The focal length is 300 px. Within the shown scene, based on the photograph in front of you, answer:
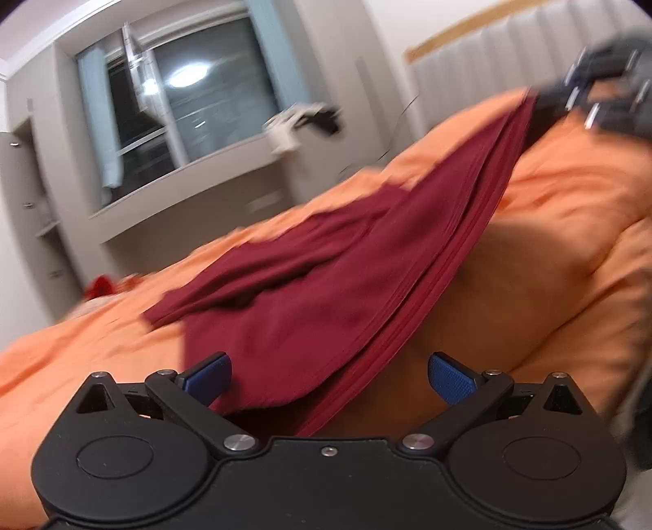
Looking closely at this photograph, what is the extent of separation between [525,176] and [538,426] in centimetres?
52.7

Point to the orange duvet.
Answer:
(570, 228)

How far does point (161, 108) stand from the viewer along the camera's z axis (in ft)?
6.73

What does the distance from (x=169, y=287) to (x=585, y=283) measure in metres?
0.69

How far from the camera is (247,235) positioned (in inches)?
30.66

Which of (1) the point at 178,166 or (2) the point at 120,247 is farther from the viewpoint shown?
(1) the point at 178,166

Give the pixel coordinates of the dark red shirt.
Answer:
(326, 285)

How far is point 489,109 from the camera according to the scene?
0.63 meters

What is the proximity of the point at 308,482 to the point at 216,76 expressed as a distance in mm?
3249

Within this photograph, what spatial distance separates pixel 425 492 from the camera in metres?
0.05

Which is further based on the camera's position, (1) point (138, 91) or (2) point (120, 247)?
(2) point (120, 247)

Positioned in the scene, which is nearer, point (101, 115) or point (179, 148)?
point (101, 115)

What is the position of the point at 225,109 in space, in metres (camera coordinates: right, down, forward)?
(-1.033, -1.663, 2.434)

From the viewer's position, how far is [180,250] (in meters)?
2.32

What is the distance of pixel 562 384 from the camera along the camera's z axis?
77mm

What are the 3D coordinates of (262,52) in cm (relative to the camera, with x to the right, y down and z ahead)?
(-72.5, -233.5, 236.4)

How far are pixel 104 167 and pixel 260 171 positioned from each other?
4.369 feet

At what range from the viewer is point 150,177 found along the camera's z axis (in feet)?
7.49

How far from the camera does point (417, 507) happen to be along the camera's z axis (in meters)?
0.05
